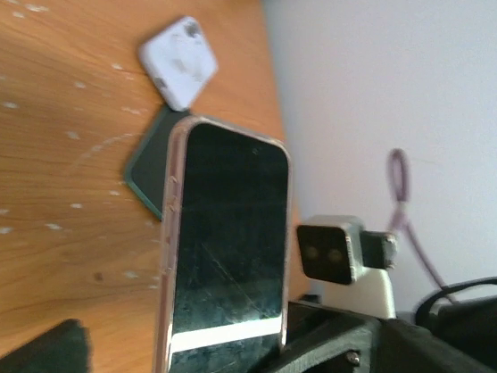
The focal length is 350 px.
Which half of the photo would you search to find the dark phone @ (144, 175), right or left? Return JSON. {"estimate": "left"}
Which way should the wrist camera pan, right or left, to push the dark phone out of the image soonest? Return JSON. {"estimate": "right"}
